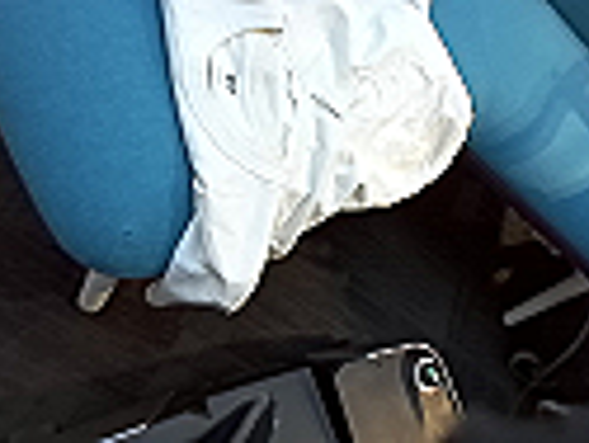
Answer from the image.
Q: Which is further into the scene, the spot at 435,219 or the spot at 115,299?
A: the spot at 435,219
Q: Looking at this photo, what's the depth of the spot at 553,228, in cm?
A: 82.2 centimeters
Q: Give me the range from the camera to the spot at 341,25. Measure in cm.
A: 50.2 centimeters
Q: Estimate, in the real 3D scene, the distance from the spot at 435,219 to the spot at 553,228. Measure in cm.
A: 43.9 centimeters
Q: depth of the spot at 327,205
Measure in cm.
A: 48.0 centimeters
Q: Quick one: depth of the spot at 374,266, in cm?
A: 106.8 centimeters
